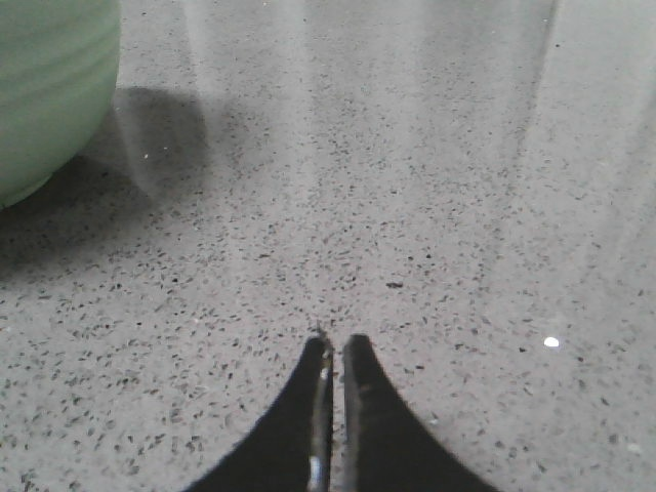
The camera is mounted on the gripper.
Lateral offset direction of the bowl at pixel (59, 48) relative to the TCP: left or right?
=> Left.
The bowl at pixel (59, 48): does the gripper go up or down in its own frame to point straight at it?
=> Up.
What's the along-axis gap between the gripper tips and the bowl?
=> 9.6 cm.
